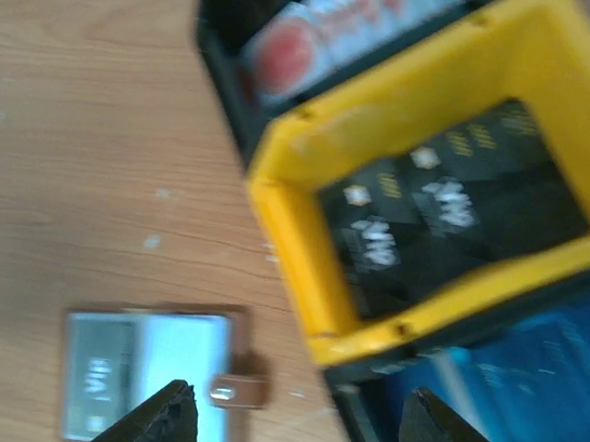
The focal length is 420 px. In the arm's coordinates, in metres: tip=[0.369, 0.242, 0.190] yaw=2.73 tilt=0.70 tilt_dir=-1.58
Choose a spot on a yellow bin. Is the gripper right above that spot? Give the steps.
Yellow bin: at (536, 53)
Where the gripper would land: (374, 362)
Gap right in the picture: about 0.082 m
Gap up in the picture: about 0.147 m
Picture right, in the arm's axes = (cos(yaw), sin(yaw)) = (cos(2.73), sin(2.73)) = (-0.916, 0.400)
Picture up, in the arm's axes = (-sin(yaw), cos(yaw)) = (-0.400, -0.916)
Move = gap right * picture right + gap up * picture up = 0.082 * (-0.916, 0.400) + 0.147 * (-0.400, -0.916) = (-0.134, -0.102) m
Goal = tip + move = (0.369, 0.242) + (-0.134, -0.102) = (0.235, 0.140) m
Length of the move = sqrt((-0.134)^2 + (-0.102)^2) = 0.168 m
Lined up (within 0.02 m)? 0.168 >= 0.02, so no
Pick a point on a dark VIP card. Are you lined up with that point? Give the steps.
Dark VIP card: at (478, 197)
Where the gripper would land: (374, 362)
Gap right in the picture: about 0.052 m
Gap up in the picture: about 0.087 m
Picture right, in the arm's axes = (cos(yaw), sin(yaw)) = (cos(2.73), sin(2.73)) = (-0.916, 0.400)
Picture up, in the arm's axes = (-sin(yaw), cos(yaw)) = (-0.400, -0.916)
Move = gap right * picture right + gap up * picture up = 0.052 * (-0.916, 0.400) + 0.087 * (-0.400, -0.916) = (-0.082, -0.059) m
Goal = tip + move = (0.369, 0.242) + (-0.082, -0.059) = (0.287, 0.183) m
Length of the move = sqrt((-0.082)^2 + (-0.059)^2) = 0.101 m
Lined up (within 0.02 m)? 0.101 >= 0.02, so no
